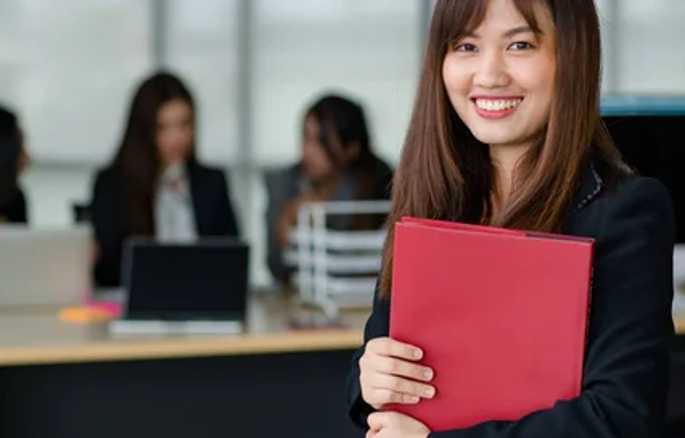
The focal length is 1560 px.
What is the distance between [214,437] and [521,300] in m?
2.45

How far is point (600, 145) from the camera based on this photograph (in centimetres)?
161

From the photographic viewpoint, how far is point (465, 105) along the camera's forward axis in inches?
64.3

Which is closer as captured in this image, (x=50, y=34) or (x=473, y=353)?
(x=473, y=353)

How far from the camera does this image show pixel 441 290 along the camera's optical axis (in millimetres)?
1583

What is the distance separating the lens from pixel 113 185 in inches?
200

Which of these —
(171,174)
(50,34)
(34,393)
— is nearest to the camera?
(34,393)

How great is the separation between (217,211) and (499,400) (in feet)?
12.3

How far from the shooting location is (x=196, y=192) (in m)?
5.24

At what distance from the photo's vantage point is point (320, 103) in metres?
5.22

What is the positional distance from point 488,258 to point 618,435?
215mm

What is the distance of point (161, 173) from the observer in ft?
16.8

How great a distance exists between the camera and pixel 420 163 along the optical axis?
1.70 metres

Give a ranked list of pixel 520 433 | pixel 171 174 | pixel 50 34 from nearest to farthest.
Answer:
pixel 520 433 → pixel 171 174 → pixel 50 34

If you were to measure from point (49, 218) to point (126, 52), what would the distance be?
3.01ft

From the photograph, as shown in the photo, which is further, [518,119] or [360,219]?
[360,219]

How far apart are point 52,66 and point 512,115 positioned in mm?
6393

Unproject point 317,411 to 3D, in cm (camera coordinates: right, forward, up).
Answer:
(-6, 396, -49)

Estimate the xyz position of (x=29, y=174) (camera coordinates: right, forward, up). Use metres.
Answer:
(-1.57, 7.84, 0.22)

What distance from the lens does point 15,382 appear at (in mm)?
3683

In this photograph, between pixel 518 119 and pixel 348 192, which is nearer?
pixel 518 119

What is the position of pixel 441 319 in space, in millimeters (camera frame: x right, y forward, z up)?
(101, 1594, -103)

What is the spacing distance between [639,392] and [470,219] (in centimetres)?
29
